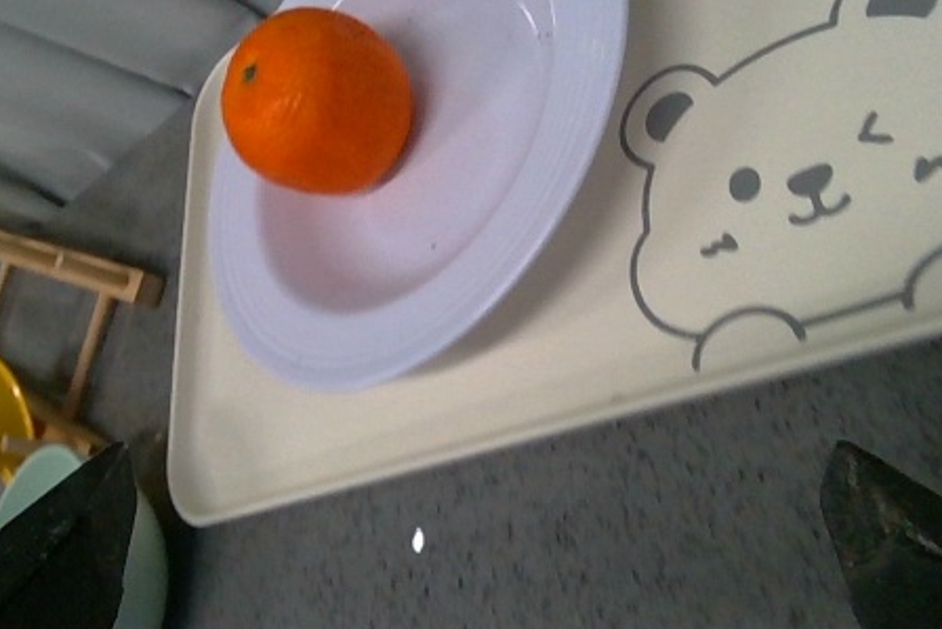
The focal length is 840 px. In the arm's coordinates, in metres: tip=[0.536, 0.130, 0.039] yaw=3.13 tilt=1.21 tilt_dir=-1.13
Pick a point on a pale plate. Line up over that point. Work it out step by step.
Pale plate: at (518, 80)
Where the gripper would land: (906, 579)
Offset right in the picture ≈ -0.087 m
Offset up in the picture ≈ 0.187 m
Picture right, in the arm's axes = (cos(yaw), sin(yaw)) = (cos(3.13), sin(3.13)) = (-1.000, 0.012)
Picture up, in the arm's axes = (-sin(yaw), cos(yaw)) = (-0.012, -1.000)
Move = offset right × picture right + offset up × picture up = -0.087 × (-1.000, 0.012) + 0.187 × (-0.012, -1.000) = (0.085, -0.188) m
Goal = tip + move = (0.536, 0.130) + (0.085, -0.188) = (0.621, -0.058) m
Distance to move = √(0.085² + (-0.188)²) = 0.206 m
Lined up before the move (within 0.02 m)? 0.206 ≥ 0.02, so no
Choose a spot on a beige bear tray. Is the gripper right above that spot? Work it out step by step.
Beige bear tray: at (812, 15)
Where the gripper would land: (906, 579)
Offset right in the picture ≈ 0.015 m, ignoring height (the point only appears left of the landing spot because of the viewpoint)
Offset up in the picture ≈ 0.151 m
Picture right, in the arm's axes = (cos(yaw), sin(yaw)) = (cos(3.13), sin(3.13)) = (-1.000, 0.012)
Picture up, in the arm's axes = (-sin(yaw), cos(yaw)) = (-0.012, -1.000)
Move = offset right × picture right + offset up × picture up = 0.015 × (-1.000, 0.012) + 0.151 × (-0.012, -1.000) = (-0.017, -0.151) m
Goal = tip + move = (0.536, 0.130) + (-0.017, -0.151) = (0.519, -0.021) m
Distance to move = √((-0.017)² + (-0.151)²) = 0.152 m
Lined up (within 0.02 m)? 0.152 ≥ 0.02, so no
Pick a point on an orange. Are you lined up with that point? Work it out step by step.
Orange: at (316, 99)
Where the gripper would land: (906, 579)
Offset right in the picture ≈ -0.138 m
Offset up in the picture ≈ 0.176 m
Picture right, in the arm's axes = (cos(yaw), sin(yaw)) = (cos(3.13), sin(3.13)) = (-1.000, 0.012)
Picture up, in the arm's axes = (-sin(yaw), cos(yaw)) = (-0.012, -1.000)
Move = offset right × picture right + offset up × picture up = -0.138 × (-1.000, 0.012) + 0.176 × (-0.012, -1.000) = (0.136, -0.178) m
Goal = tip + move = (0.536, 0.130) + (0.136, -0.178) = (0.672, -0.048) m
Distance to move = √(0.136² + (-0.178)²) = 0.224 m
Lined up (within 0.02 m)? 0.224 ≥ 0.02, so no
